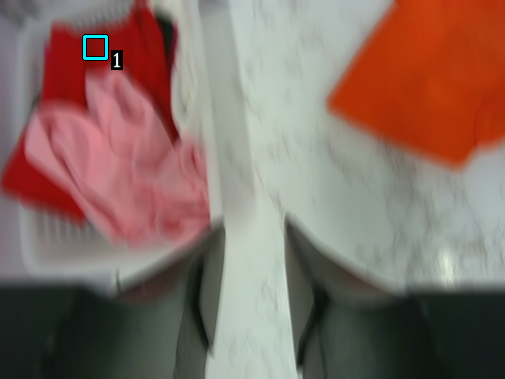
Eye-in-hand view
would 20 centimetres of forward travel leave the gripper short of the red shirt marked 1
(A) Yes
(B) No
(A) Yes

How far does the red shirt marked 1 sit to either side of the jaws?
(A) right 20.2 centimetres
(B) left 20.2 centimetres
(B) left 20.2 centimetres

